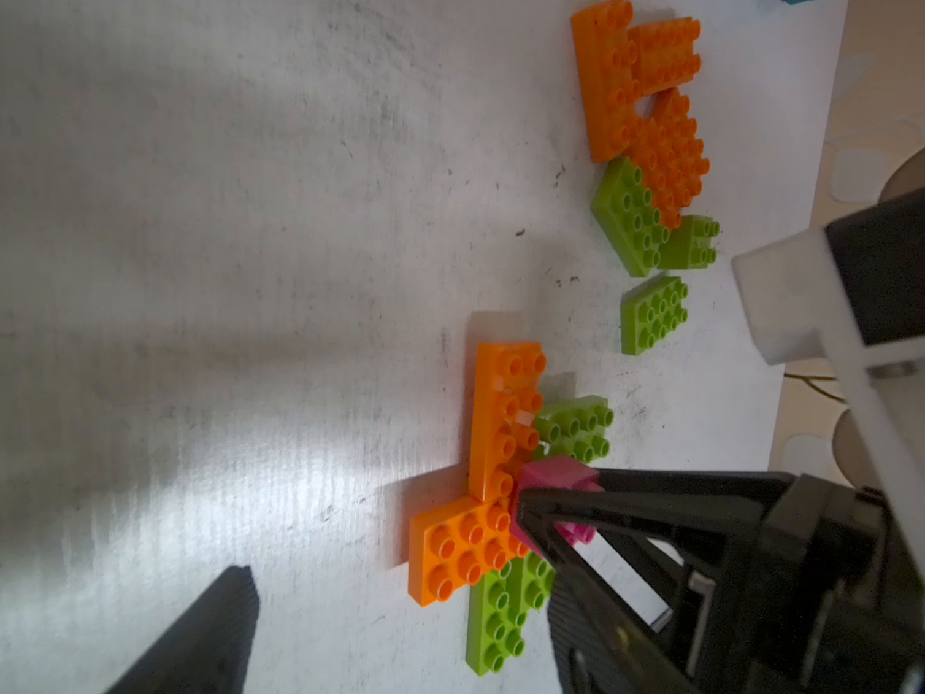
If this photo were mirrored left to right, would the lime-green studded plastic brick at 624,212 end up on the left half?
yes
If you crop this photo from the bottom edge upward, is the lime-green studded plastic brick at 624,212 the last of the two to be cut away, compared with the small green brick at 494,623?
yes
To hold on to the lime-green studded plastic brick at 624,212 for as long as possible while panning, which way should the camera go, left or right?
right
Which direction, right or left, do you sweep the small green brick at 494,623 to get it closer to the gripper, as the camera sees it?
left
